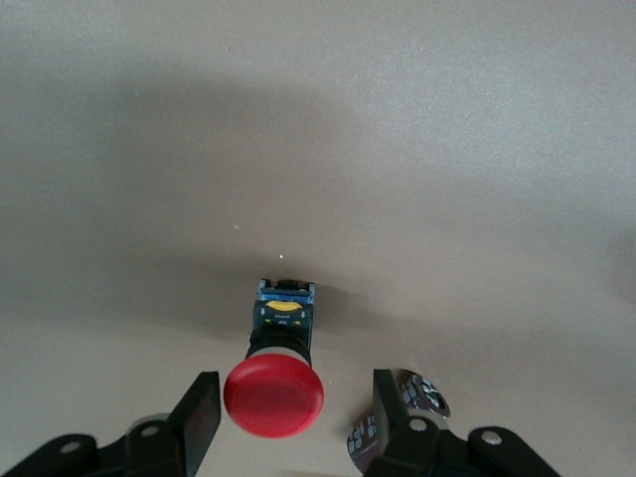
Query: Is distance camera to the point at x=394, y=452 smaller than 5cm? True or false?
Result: False.
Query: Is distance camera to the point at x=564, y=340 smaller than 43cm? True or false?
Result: True.
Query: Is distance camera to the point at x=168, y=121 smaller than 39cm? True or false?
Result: True.
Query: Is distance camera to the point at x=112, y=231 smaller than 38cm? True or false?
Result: True.
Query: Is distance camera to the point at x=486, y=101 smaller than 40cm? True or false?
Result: True.
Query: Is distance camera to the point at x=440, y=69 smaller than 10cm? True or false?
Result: False.
